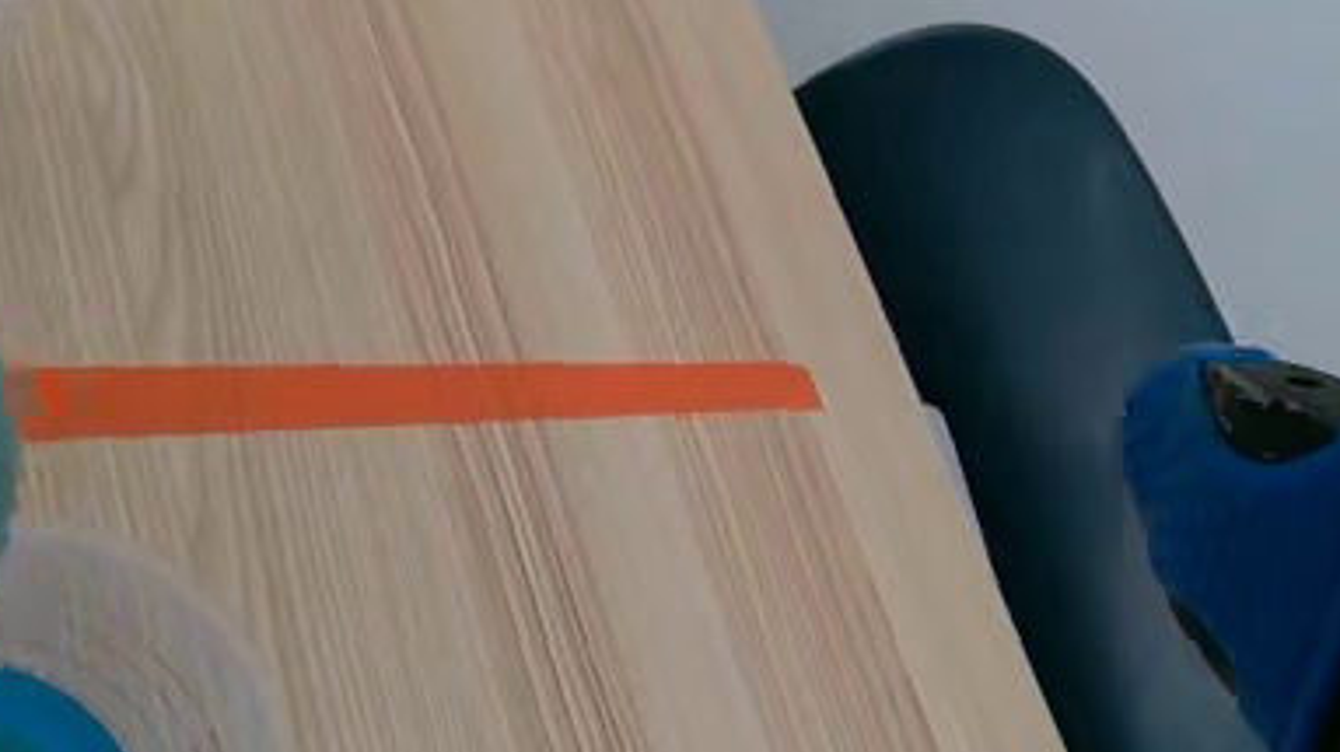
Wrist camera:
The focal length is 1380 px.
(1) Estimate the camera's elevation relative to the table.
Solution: It's 32.7 cm up.
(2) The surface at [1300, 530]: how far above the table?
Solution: Its height is 28.6 cm.
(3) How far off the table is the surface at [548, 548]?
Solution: Its height is 0.0 cm.
